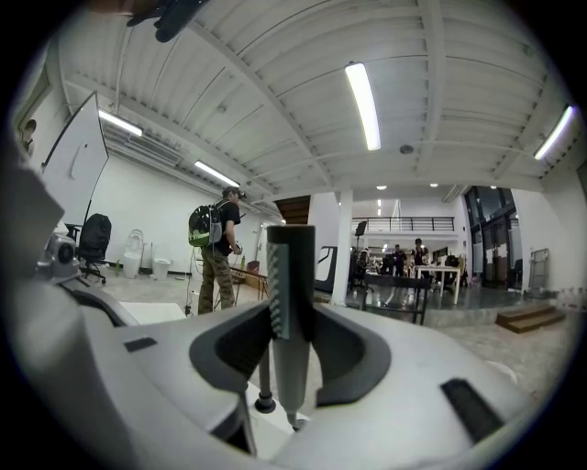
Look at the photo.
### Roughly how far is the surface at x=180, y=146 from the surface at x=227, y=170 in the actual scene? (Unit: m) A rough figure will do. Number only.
1.2

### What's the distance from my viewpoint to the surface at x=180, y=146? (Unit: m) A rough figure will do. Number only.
2.2

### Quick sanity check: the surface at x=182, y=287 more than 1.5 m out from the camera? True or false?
true

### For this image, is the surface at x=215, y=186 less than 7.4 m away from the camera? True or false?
true

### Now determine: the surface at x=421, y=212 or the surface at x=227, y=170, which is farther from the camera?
surface at x=421, y=212

